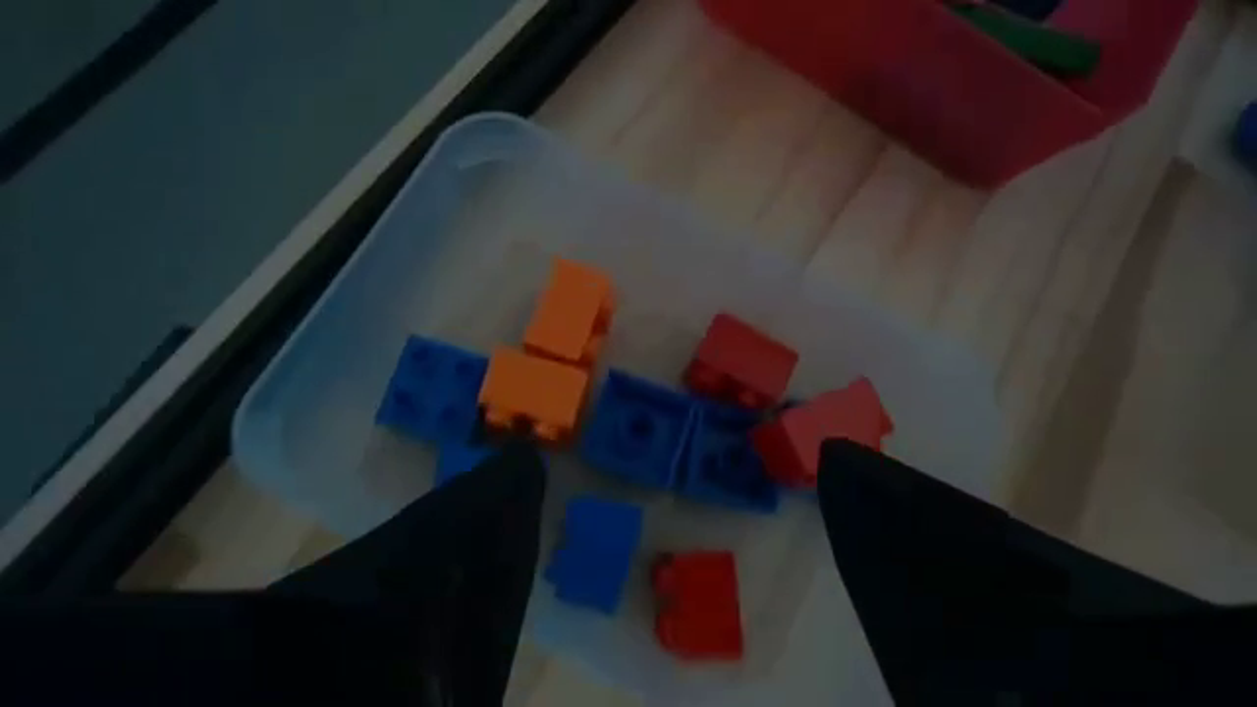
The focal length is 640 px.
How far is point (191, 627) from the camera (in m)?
0.034
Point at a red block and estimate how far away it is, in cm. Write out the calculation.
Location: (739, 370)
Edges: (700, 347), (784, 390)
Size in pixels = √((784 - 700)² + (390 - 347)²) = 94 px
Real size ≈ 3.1 cm
Depth = focal length × real size / size in pixels = 640 × 3.1 / 94 = 21.1 cm
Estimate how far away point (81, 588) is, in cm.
19.2
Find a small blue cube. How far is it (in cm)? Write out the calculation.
Location: (429, 409)
Edges: (420, 439), (451, 346)
Size in pixels = √((451 - 420)² + (439 - 346)²) = 98 px
Real size ≈ 3.2 cm
Depth = focal length × real size / size in pixels = 640 × 3.2 / 98 = 20.9 cm
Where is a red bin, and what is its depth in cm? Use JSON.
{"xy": [896, 57], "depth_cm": 24.9}
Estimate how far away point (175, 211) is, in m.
1.101
